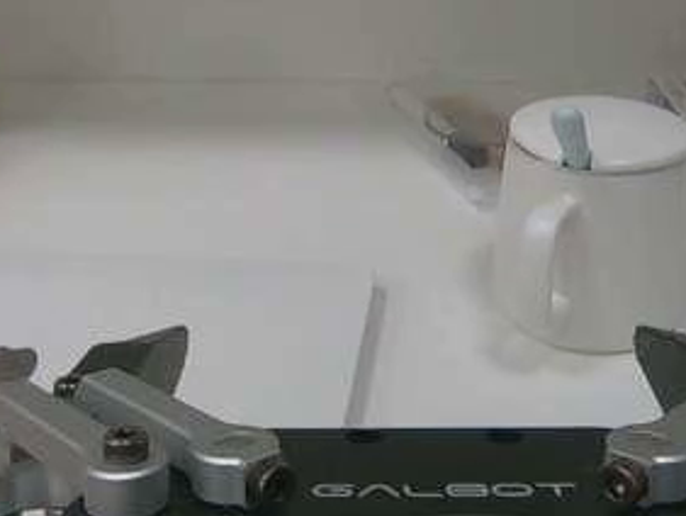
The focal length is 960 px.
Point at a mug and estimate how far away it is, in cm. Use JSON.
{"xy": [592, 222], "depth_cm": 41.7}
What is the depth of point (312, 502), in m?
0.137
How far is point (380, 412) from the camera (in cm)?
40.8
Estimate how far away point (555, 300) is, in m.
0.428
